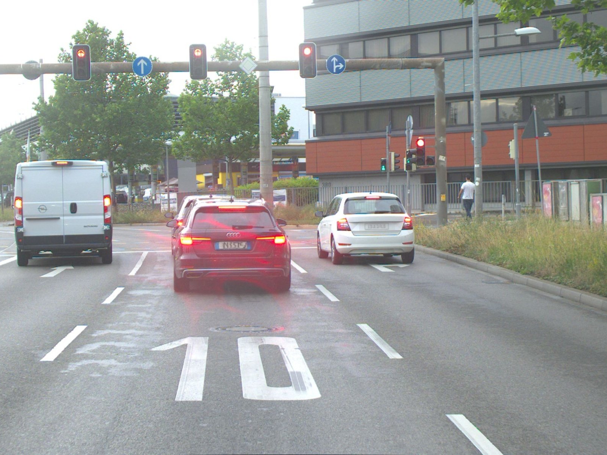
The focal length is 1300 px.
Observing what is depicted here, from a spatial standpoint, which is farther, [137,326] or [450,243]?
[450,243]

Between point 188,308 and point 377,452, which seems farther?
point 188,308

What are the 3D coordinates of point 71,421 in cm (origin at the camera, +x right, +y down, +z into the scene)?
(-157, 130, 878)

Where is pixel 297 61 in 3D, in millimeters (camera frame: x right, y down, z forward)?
(-181, -4926, 38905)

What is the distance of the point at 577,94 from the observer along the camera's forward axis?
74155 mm

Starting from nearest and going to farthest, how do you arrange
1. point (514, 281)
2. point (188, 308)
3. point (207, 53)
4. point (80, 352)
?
point (80, 352) → point (188, 308) → point (514, 281) → point (207, 53)

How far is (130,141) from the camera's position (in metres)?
71.5

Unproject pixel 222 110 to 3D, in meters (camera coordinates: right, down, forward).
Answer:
(-4.01, -5.72, 63.91)

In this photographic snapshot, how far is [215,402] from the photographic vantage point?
9380 millimetres

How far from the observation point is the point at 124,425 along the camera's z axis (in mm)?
8608

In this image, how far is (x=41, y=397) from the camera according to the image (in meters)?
9.55

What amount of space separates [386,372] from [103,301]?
770cm

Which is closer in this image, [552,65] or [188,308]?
[188,308]

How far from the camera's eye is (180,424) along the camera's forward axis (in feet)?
28.0

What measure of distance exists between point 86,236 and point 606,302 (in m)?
13.4

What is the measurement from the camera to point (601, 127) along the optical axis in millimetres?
65291

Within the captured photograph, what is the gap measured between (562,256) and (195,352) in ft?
34.6

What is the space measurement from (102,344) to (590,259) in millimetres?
10044

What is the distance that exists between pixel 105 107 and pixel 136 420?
61.0 m

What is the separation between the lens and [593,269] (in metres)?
19.2

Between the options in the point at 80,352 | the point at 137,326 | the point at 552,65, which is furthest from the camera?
the point at 552,65

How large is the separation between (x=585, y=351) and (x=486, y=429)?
14.5ft

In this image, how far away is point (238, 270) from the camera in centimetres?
1895
